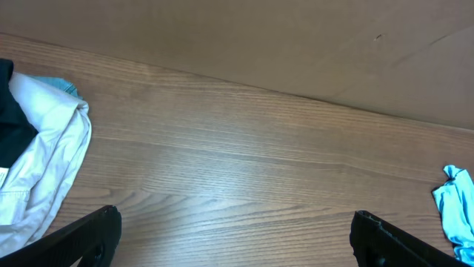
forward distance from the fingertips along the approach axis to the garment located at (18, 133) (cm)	20.8
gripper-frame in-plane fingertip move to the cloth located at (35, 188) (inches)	left: 11.6; down: 6.0
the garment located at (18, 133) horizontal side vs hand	left
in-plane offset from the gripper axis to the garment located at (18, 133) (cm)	left: 28.6; down: 6.4
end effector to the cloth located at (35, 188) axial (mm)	204
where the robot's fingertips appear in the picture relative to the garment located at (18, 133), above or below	below
